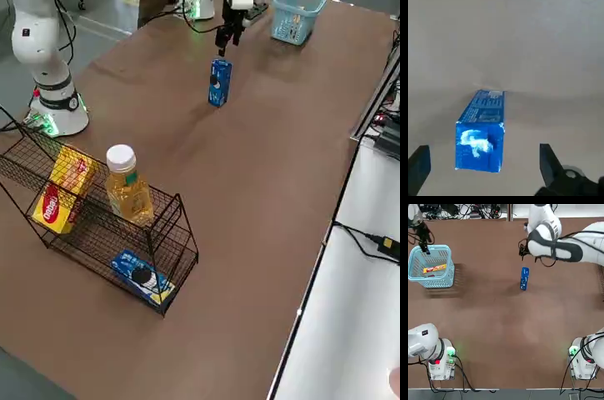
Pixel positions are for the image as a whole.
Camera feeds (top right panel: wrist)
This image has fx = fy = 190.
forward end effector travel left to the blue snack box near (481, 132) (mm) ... 57
